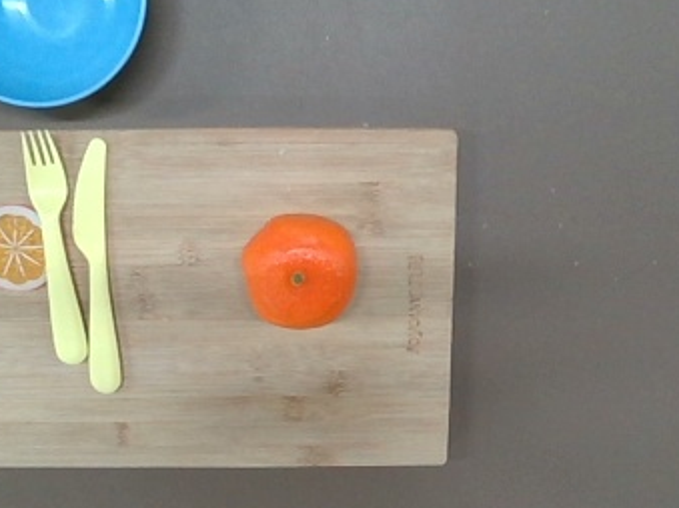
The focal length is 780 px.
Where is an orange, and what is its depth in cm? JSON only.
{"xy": [303, 261], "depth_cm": 46.6}
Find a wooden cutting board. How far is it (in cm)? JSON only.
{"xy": [227, 387], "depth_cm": 54.1}
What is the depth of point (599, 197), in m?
0.529
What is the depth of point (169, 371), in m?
0.538
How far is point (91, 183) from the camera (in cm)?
50.7
